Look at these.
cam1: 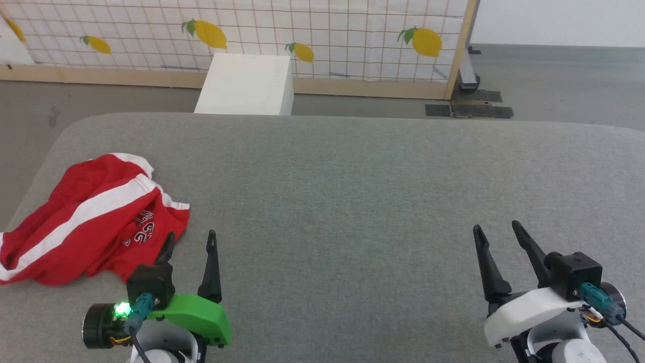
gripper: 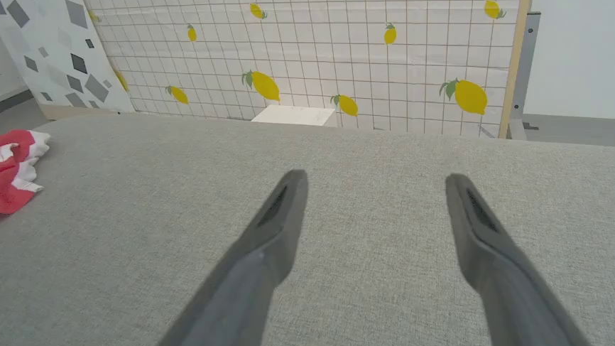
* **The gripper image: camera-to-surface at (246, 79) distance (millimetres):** 1062
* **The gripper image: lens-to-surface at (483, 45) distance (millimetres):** 730
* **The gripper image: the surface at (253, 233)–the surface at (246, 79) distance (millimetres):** 1030
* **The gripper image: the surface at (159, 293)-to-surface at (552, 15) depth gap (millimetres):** 491
